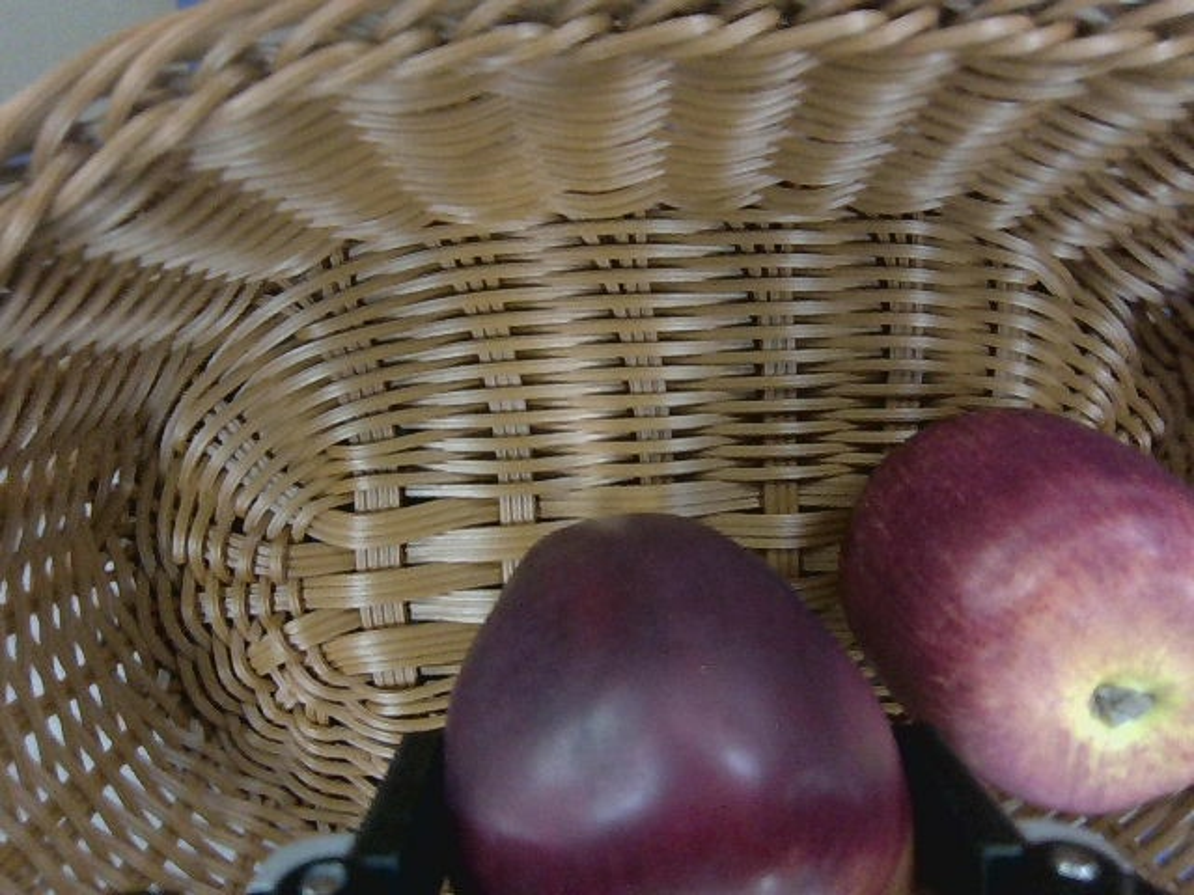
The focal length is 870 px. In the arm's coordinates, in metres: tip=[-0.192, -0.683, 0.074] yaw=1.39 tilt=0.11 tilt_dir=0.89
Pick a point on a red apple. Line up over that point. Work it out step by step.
Red apple: at (1017, 558)
Where the gripper would land: (664, 759)
Offset right in the image: about 0.067 m
Offset up in the image: about 0.035 m
Image right, in the arm's axes = (cos(yaw), sin(yaw)) = (cos(1.39), sin(1.39)) = (0.180, 0.984)
Image up, in the arm's axes = (-sin(yaw), cos(yaw)) = (-0.984, 0.180)
Move = offset right * image right + offset up * image up = 0.067 * (0.180, 0.984) + 0.035 * (-0.984, 0.180) = (-0.022, 0.072) m
Target = tip + move = (-0.192, -0.683) + (-0.022, 0.072) = (-0.214, -0.611) m
Distance to move = sqrt((-0.022)^2 + 0.072^2) = 0.075 m
Already lined up (within 0.02 m)? 0.075 >= 0.02, so no
